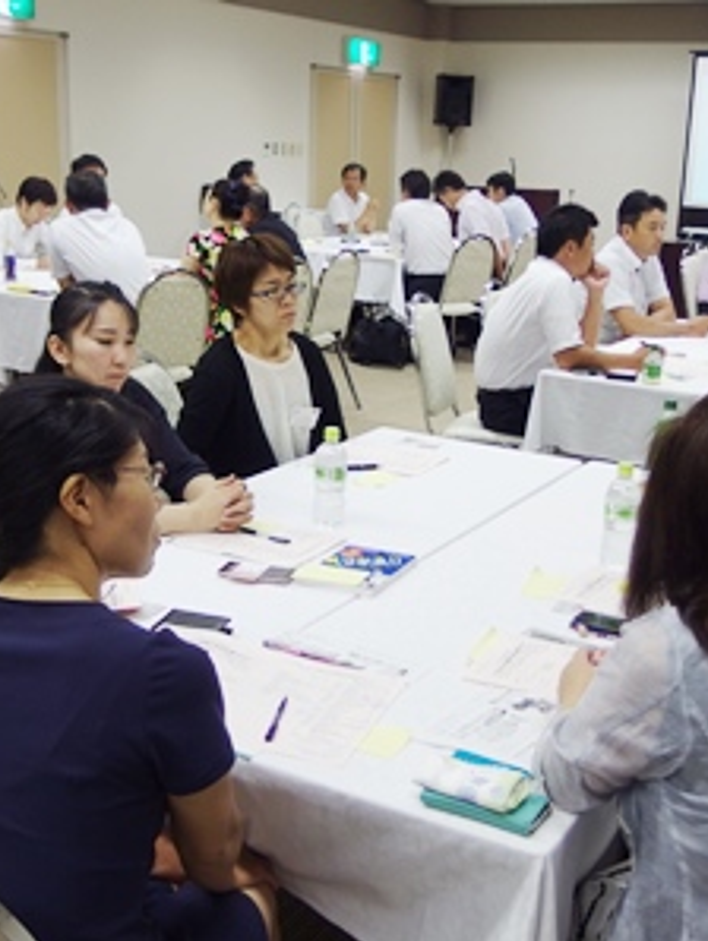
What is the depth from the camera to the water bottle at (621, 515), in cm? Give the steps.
Opposite edges: (629, 462), (609, 569)
Real span parallel to the image plane ≈ 20.8 cm
Span in pixels = √((629 - 609)² + (569 - 462)²) = 109 px
Focal length ≈ 1250 px
Distance from the camera = focal length × real span / span in pixels = 1250 × 20.8 / 109 = 238.5 cm
